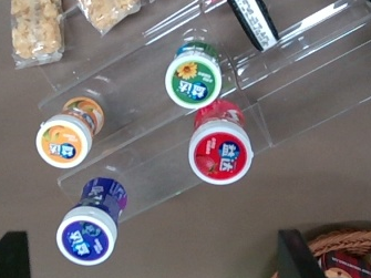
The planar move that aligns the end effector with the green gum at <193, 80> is 1.7 cm to the right and 2.7 cm up.
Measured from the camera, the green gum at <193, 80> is 41.4 cm away.
